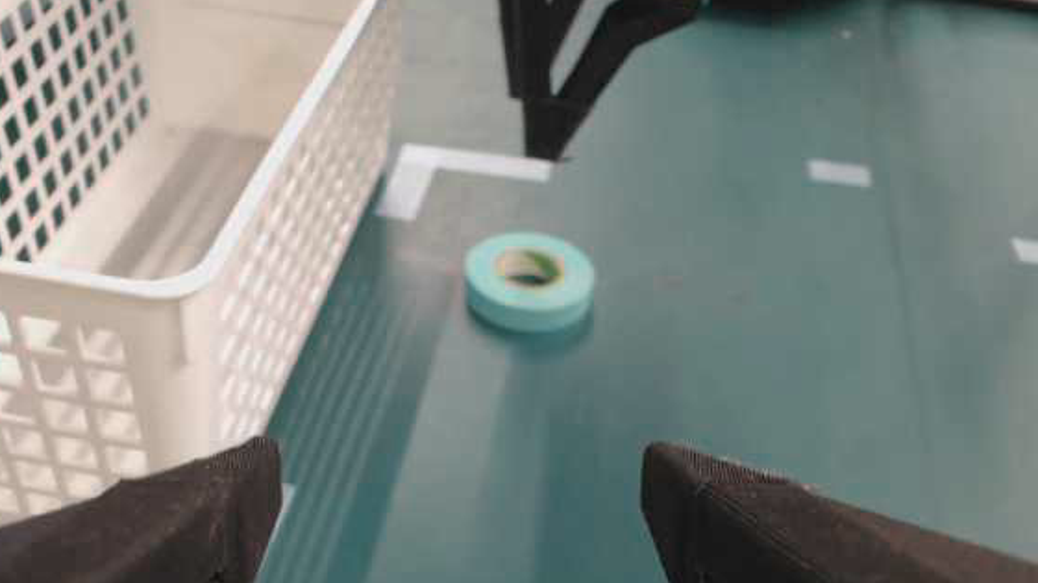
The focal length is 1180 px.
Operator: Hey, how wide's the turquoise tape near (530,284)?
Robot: 0.051 m
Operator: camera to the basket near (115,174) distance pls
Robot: 0.507 m
